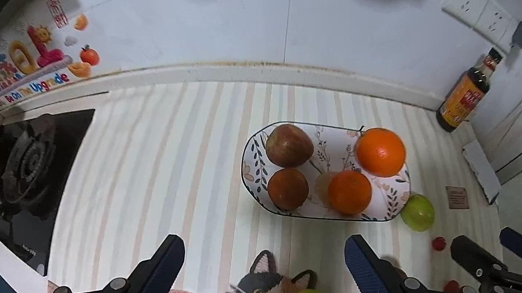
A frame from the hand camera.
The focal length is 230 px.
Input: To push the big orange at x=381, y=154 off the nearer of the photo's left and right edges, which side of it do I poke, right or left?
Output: left
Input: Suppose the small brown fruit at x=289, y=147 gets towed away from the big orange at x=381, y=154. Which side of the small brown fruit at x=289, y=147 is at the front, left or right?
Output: left
